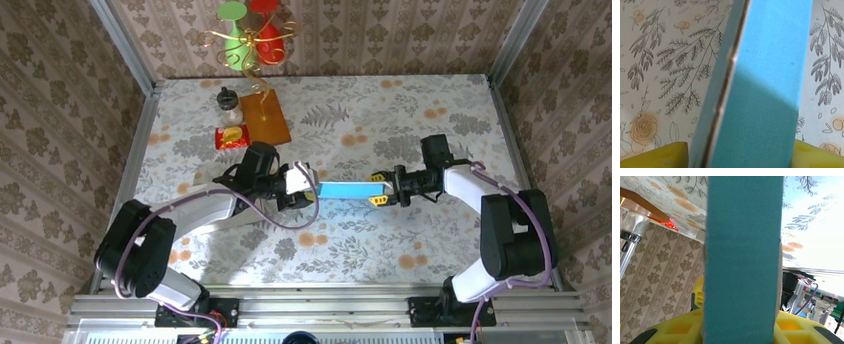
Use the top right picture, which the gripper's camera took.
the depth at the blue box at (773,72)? 0.080 metres
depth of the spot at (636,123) 0.220 metres
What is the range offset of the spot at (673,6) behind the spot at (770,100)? 0.198 metres
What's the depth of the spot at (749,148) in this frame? 0.072 metres
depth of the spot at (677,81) 0.231 metres
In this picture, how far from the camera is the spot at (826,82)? 0.206 metres
